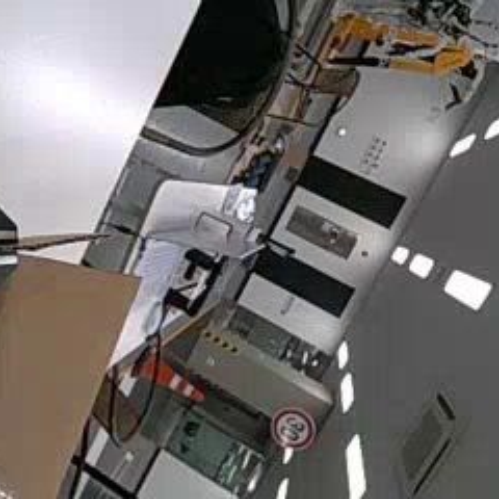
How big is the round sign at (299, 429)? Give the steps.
True size ≈ 43.5 cm
Opposite edges: (273, 429), (314, 429)
Size in the image = 314 − 273 = 41 px
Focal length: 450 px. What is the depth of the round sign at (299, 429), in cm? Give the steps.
Distance = focal length × true size ÷ size in the image = 450 × 43.5 ÷ 41 = 477.4 cm
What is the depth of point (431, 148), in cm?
907.1
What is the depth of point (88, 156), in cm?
48.2
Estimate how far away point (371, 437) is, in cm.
528.9
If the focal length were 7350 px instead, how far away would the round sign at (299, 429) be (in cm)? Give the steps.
Distance = focal length × true size ÷ size in the image = 7350 × 43.5 ÷ 41 = 7798.2 cm
